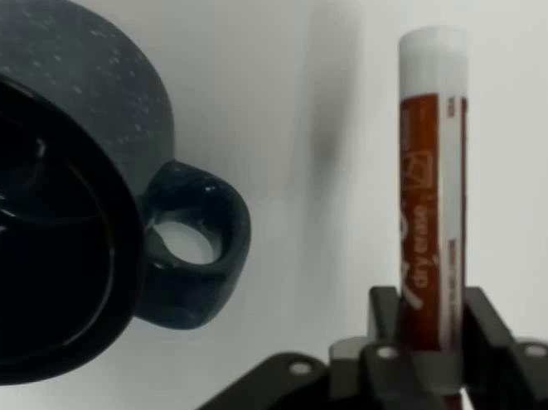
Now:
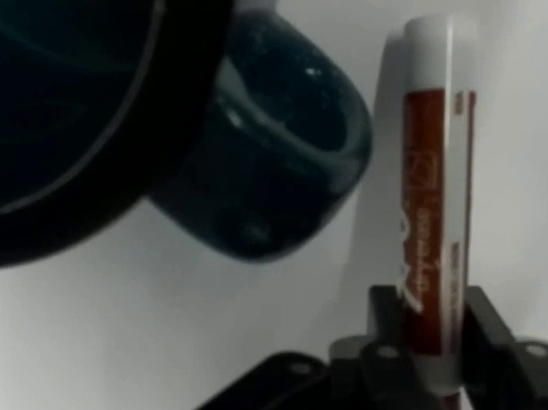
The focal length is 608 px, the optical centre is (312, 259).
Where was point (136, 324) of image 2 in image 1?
[143, 362]
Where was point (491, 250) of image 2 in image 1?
[355, 254]
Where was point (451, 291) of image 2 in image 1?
moved
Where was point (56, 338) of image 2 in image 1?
[93, 386]
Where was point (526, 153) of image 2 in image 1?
[352, 193]
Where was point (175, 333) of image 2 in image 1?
[171, 361]
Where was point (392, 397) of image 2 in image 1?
on the gripper
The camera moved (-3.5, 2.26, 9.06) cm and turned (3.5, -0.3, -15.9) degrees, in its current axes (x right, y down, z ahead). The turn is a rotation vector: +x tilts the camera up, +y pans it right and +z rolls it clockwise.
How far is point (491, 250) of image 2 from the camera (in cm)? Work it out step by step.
In image 1: (355, 254)
Lens distortion: small
With the camera's turn undone = (355, 254) rotated by (-3.5, 0.3, 15.9) degrees = (353, 303)
Parallax in x = 353 − 491 = -138 px
Pixels from centre = 353 − 312 = 41 px
Depth = (focal length × move right − pixels from centre × move ahead) / parallax = (608 × (-3.5) − 41 × 9.06) / (-138) = (-2128 − 371.46) / (-138) = -2499.46 / (-138) = 18.1 cm
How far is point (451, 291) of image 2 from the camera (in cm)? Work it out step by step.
In image 1: it moved, so can't triangulate
Depth by eye ≈ 14.9 cm
